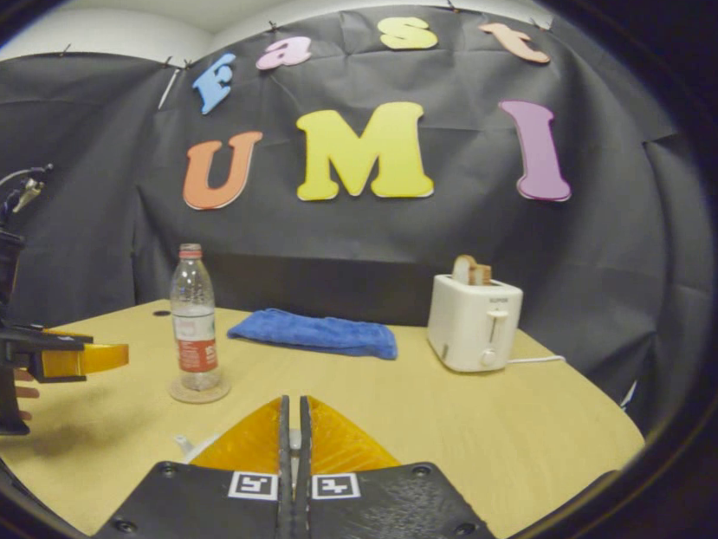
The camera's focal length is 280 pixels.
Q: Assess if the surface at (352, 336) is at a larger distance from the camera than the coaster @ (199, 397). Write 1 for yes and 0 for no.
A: 1
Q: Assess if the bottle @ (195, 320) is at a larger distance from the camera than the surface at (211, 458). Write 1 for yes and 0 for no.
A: 1
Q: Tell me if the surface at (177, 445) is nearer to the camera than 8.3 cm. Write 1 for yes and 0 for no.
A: 0
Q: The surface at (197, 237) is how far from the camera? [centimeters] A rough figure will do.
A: Its depth is about 78 cm.
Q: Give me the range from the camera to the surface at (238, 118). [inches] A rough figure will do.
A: It's about 30 in away.
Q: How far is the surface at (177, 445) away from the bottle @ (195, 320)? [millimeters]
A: 176 mm
